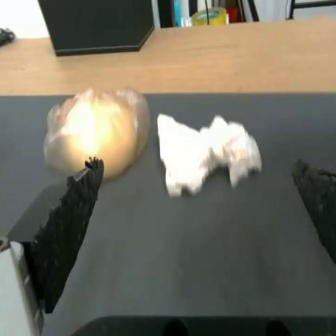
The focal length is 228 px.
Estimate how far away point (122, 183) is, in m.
0.241
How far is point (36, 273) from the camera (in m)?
0.073
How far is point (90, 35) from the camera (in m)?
0.459
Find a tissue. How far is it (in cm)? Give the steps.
Location: (206, 151)
Edge pixels: (159, 156), (257, 145)
Apparent size = sqrt((257 - 159)^2 + (156 - 145)^2) = 99 px
Real size: about 9.6 cm
Depth = focal length * real size / apparent size = 228 * 9.6 / 99 = 22.1 cm
